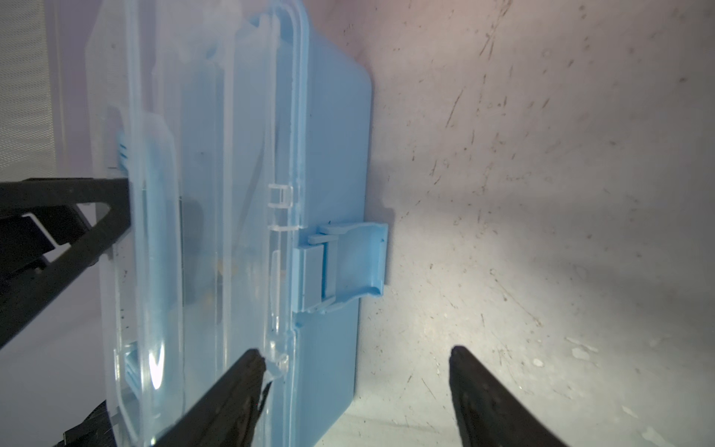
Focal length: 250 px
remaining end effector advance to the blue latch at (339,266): 2.4 inches
